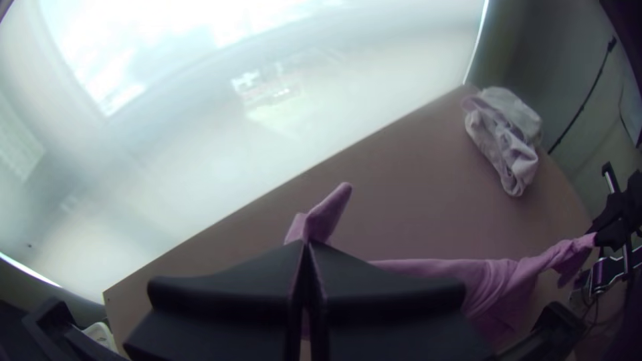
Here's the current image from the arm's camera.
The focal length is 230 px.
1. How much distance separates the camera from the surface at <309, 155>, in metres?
about 0.640 m
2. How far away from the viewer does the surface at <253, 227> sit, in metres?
about 0.401 m
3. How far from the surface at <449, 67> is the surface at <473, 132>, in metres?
about 0.477 m
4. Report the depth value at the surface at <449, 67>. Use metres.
about 0.680 m
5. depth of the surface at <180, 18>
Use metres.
about 0.265 m
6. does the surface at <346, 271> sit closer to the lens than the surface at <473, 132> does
yes
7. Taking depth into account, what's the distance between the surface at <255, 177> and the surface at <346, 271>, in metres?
about 0.559 m
